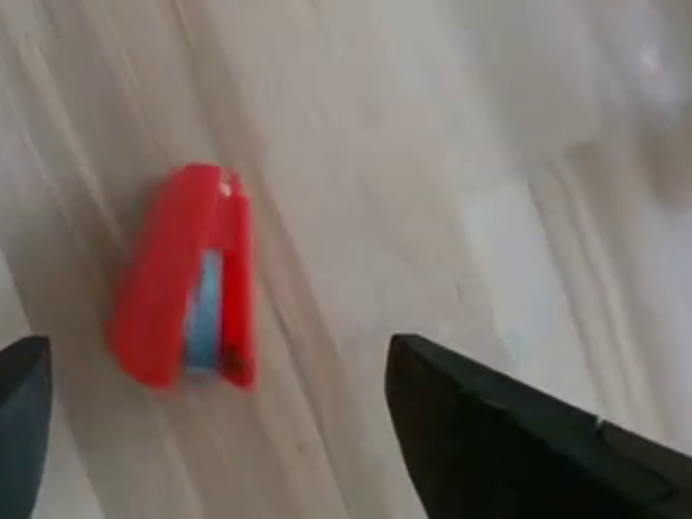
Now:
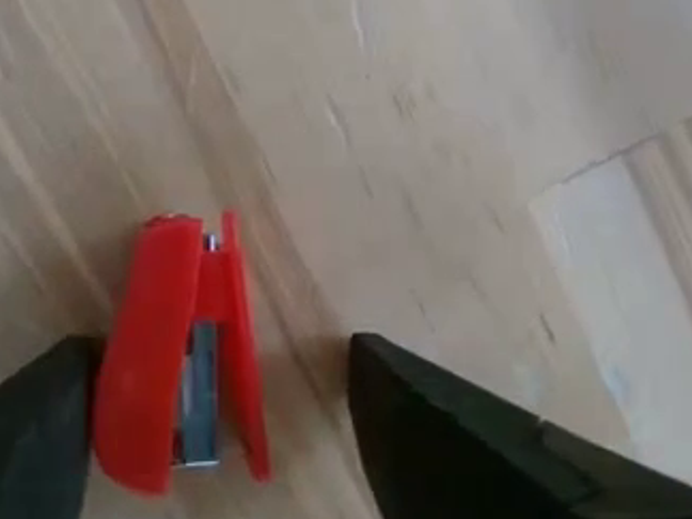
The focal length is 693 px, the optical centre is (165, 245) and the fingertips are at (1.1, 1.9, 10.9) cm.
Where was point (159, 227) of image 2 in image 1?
[182, 172]
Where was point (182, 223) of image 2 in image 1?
[203, 170]
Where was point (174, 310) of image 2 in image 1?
[192, 239]
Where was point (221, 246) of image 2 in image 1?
[232, 193]
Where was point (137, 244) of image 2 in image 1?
[158, 187]
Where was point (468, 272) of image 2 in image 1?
[408, 248]
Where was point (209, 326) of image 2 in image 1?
[217, 256]
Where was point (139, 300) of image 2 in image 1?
[162, 230]
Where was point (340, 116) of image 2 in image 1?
[320, 115]
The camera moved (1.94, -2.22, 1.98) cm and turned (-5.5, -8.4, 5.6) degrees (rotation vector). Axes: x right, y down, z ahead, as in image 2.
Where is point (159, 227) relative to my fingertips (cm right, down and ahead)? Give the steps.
Same point in image 1: (182, 172)
Lens distortion: small
Without the rotation = (182, 172) rotated by (5.5, 8.4, -5.6) degrees = (275, 96)
Disparity in y = 96 − 227 = -131 px
Pixels from centre = 96 − 245 = -149 px
Depth = (focal length × move down − pixels from centre × move ahead) ÷ disparity = (693 × (-2.22) − (-149) × 1.98) ÷ (-131) = (-1538.46 − (-295.02)) ÷ (-131) = -1243.44 ÷ (-131) = 9.5 cm
Right of the camera = (x − centre x) × depth ÷ focal length = (159 − 165) × 9.5 ÷ 693 = -0.1 cm
Down from the camera = (y − centre y) × depth ÷ focal length = (227 − 245) × 9.5 ÷ 693 = -0.2 cm
Offset = (right, down, depth) − fingertips = (-0.1, -0.2, 9.5) − (1.1, 1.9, 10.9) = (-1.2, -2.1, -1.4) cm
Between the fingers? no
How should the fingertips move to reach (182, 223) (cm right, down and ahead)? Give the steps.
Same point in image 1: (203, 170)
Lens distortion: small
Without the rotation = (203, 170) rotated by (5.5, 8.4, -5.6) degrees = (297, 91)
Disparity in y = 91 − 223 = -132 px
Pixels from centre = 91 − 245 = -154 px
Depth = (focal length × move down − pixels from centre × move ahead) ÷ disparity = (693 × (-2.22) − (-154) × 1.98) ÷ (-132) = (-1538.46 − (-304.92)) ÷ (-132) = -1233.54 ÷ (-132) = 9.3 cm
Right of the camera = (x − centre x) × depth ÷ focal length = (182 − 165) × 9.3 ÷ 693 = 0.2 cm
Down from the camera = (y − centre y) × depth ÷ focal length = (223 − 245) × 9.3 ÷ 693 = -0.3 cm
Offset = (right, down, depth) − fingertips = (0.2, -0.3, 9.3) − (1.1, 1.9, 10.9) = (-0.9, -2.2, -1.6) cm
Between the fingers? no
